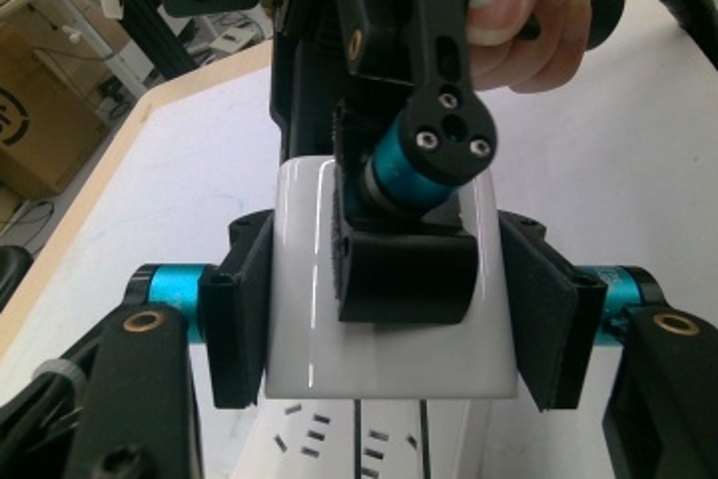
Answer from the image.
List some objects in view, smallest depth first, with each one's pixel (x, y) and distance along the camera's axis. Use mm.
1. white power strip: [312, 438]; 170 mm
2. white power strip: [236, 38]; 2380 mm

